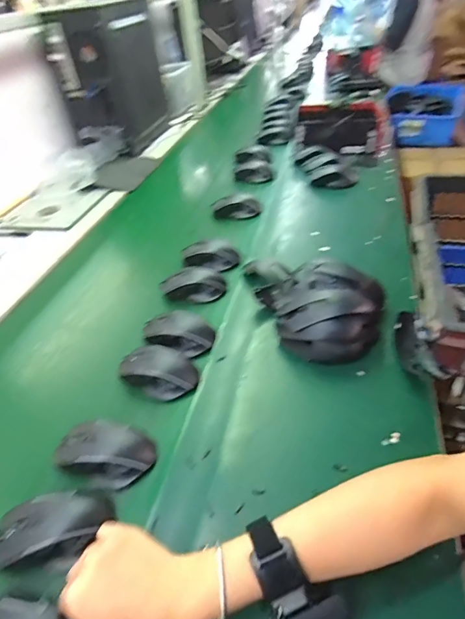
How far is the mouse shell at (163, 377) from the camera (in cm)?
54.8
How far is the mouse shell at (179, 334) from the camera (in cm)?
60.3
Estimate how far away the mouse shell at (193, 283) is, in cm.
69.6
